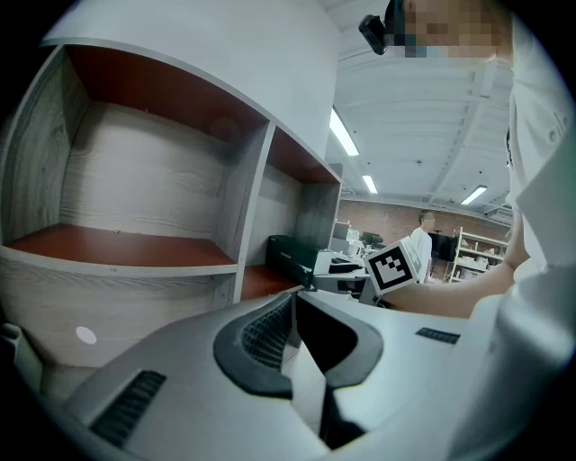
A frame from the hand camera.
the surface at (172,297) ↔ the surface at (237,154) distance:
31.0 cm
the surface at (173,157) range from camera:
17.6 cm
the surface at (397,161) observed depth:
228.5 cm
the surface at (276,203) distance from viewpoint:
37.4 cm
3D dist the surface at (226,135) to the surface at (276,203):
21.1 cm
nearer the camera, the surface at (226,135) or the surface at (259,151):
the surface at (259,151)
